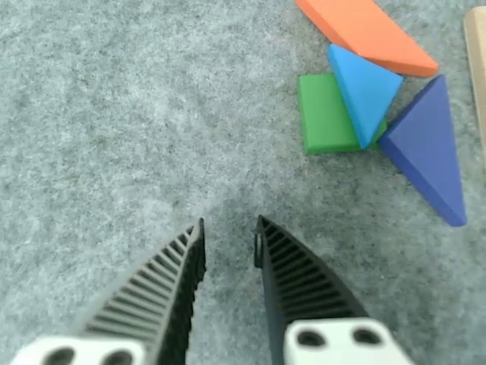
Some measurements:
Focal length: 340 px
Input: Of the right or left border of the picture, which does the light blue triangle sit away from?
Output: left
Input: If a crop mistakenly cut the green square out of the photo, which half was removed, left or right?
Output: right
